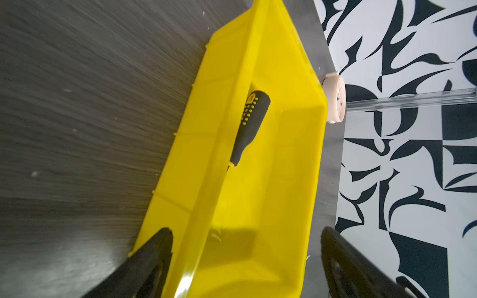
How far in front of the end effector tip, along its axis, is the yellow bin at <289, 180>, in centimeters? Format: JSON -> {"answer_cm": 11.9}
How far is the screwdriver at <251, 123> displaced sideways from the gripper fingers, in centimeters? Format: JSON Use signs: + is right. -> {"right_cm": 1.4}
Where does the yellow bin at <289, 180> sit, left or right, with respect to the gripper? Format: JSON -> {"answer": "right"}
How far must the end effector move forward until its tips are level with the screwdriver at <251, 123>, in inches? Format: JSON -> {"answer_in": 4.3}
